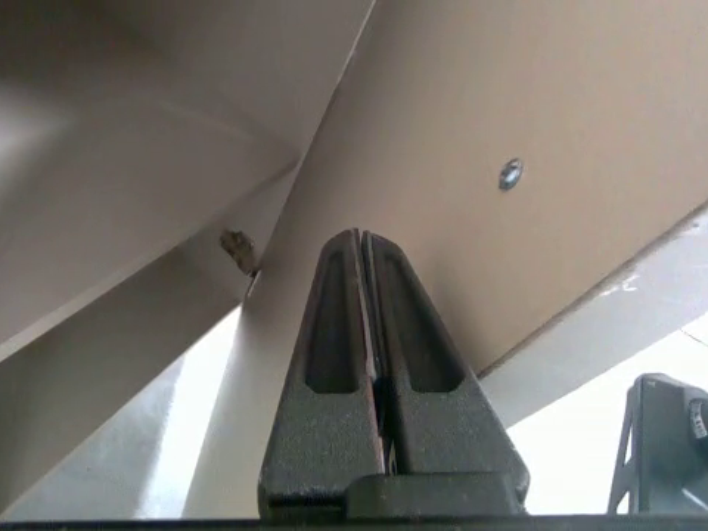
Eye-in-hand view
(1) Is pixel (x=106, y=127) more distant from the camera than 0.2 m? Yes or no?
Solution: yes
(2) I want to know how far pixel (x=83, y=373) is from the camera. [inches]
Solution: about 21.6 in
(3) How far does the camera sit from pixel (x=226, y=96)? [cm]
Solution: about 52.6 cm
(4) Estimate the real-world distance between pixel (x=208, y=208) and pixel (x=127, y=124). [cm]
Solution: about 11.8 cm
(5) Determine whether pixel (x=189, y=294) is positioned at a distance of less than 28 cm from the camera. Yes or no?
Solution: no
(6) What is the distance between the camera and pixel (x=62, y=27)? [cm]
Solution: about 48.3 cm
